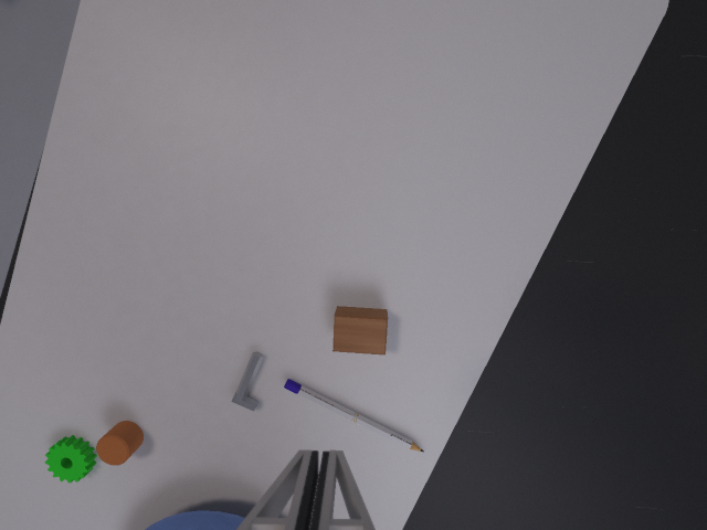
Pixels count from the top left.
**What is the distance between the camera and the cylinder seen at 119,443, in centimeters? Digits only.**
32.5

**Compute the depth difference, the spot at pixel 158,385 minus the block seen at 360,330. (in centimeters) Digits only.**
4.4

**What is the Euclidean distance between the block seen at 360,330 and the gear seen at 71,458, in centimeters? Digits only.**
28.0

